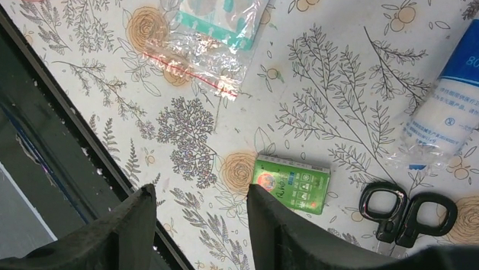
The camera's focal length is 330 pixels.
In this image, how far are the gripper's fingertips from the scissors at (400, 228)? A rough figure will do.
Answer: 19 centimeters
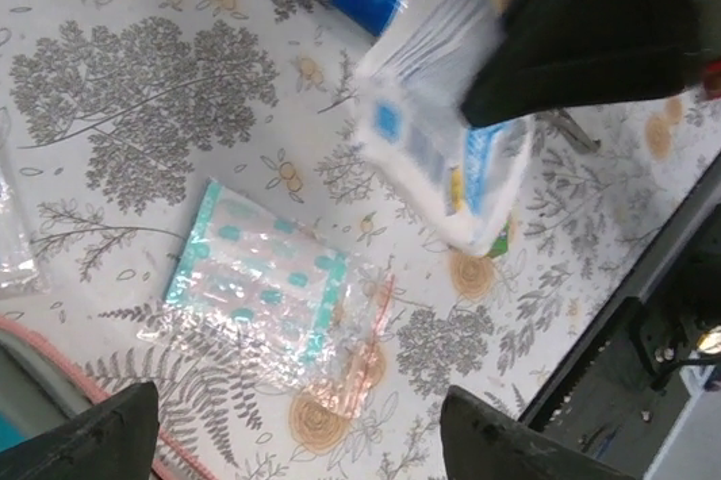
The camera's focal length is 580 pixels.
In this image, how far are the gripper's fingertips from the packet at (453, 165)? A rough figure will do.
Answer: 13 centimeters
